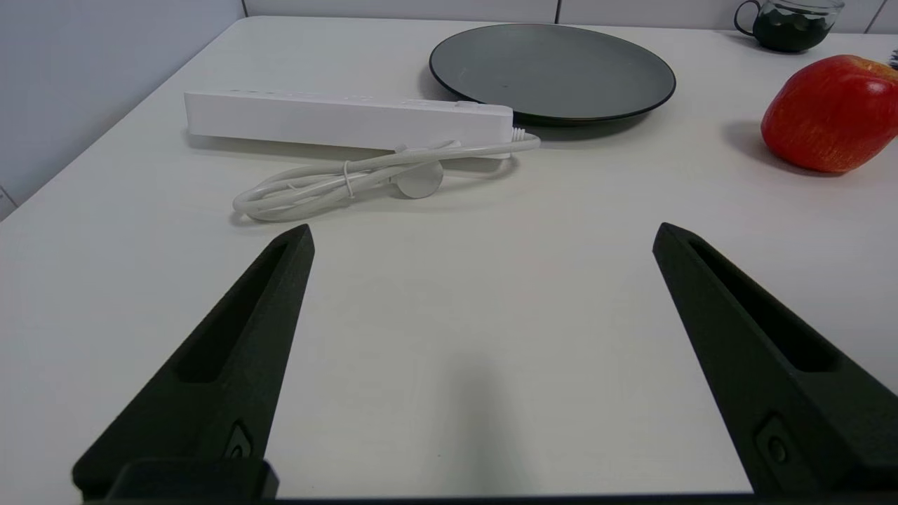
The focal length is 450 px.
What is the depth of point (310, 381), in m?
0.199
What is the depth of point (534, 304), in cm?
23.5
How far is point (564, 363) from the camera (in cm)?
20.8
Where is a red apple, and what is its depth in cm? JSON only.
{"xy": [831, 118], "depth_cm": 30.6}
